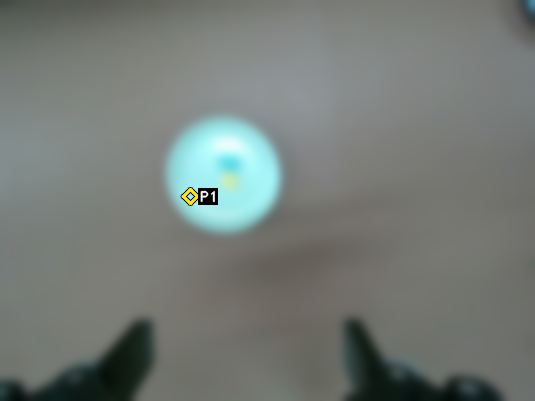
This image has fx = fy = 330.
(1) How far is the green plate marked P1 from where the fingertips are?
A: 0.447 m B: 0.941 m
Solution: A
